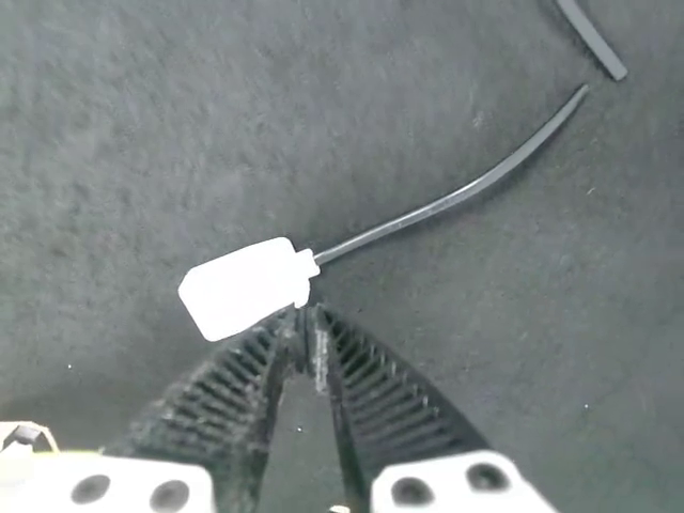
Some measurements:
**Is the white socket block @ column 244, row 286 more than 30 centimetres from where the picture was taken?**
no

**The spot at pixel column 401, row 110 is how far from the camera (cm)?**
18.8

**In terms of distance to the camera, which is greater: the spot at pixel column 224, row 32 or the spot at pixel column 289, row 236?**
spot at pixel column 289, row 236

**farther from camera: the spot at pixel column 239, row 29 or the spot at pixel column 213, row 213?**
spot at pixel column 213, row 213

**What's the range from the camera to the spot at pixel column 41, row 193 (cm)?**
20.9

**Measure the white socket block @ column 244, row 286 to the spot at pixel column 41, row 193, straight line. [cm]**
9.7

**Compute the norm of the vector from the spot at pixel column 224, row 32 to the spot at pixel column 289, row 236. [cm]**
8.3

